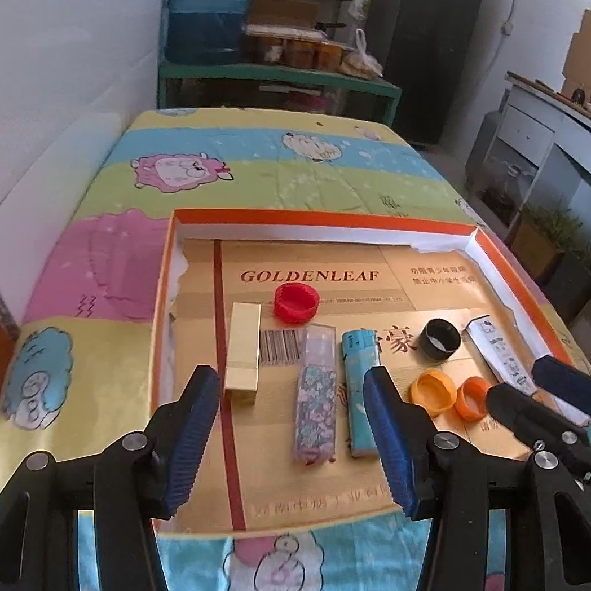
1. How wide does the floral case measure? (in inches)
about 0.9in
2. Can you tell how far the floral case is from the camera? (in inches)
about 7.1in
3. Along the viewing direction, how far away is the orange tray? (in inches)
about 7.9in
